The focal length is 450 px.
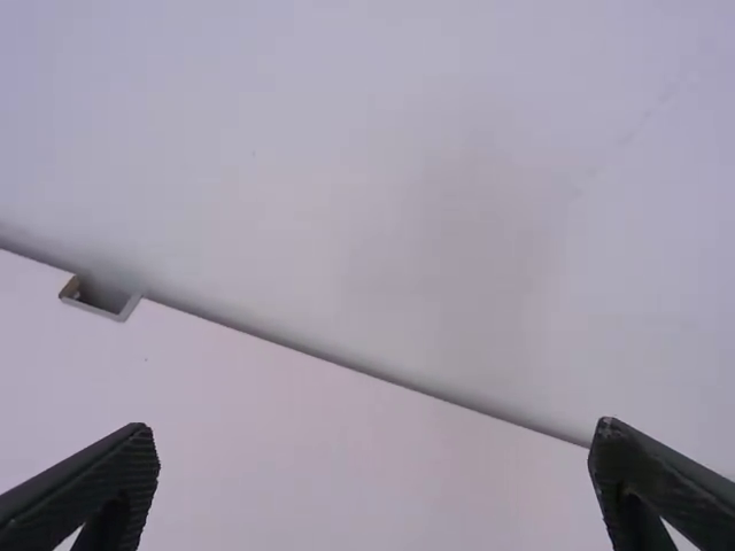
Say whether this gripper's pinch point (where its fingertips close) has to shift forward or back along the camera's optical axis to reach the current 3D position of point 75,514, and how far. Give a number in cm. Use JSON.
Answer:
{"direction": "back", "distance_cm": 2.4}

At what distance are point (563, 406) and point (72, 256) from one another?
52.1 centimetres

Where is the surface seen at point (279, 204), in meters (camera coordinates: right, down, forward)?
(-0.067, -0.057, 0.338)

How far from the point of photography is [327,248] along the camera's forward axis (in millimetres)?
362

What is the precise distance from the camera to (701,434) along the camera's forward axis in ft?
1.491

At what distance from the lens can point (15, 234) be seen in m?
0.436

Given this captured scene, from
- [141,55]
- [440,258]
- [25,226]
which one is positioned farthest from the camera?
[25,226]

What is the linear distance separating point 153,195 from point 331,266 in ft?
0.504

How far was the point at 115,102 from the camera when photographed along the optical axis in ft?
0.986

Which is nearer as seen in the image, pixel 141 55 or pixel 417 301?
pixel 141 55

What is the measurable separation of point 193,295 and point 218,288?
3.7cm

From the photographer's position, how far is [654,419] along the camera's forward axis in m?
0.452

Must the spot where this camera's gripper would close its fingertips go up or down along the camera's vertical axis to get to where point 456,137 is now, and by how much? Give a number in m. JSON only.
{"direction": "up", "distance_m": 0.120}

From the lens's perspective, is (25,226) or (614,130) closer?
(614,130)

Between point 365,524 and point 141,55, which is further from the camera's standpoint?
point 365,524

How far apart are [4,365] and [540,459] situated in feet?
1.664

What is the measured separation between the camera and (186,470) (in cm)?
36.5

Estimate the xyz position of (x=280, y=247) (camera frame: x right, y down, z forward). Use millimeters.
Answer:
(-73, -28, 373)

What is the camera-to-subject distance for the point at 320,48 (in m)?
0.245

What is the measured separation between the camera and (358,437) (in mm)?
426

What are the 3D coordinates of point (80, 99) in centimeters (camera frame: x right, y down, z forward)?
(-19.7, -12.4, 30.4)

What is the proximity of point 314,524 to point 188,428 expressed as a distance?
13.3cm

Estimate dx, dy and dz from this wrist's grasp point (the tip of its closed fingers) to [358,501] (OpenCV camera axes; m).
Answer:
(-0.010, 0.158, 0.298)

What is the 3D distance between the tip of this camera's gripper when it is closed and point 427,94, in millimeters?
212

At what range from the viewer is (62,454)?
1.134 feet

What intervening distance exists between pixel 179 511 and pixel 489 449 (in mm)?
294

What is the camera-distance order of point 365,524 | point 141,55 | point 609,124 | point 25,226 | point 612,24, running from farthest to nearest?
point 25,226 → point 365,524 → point 141,55 → point 609,124 → point 612,24
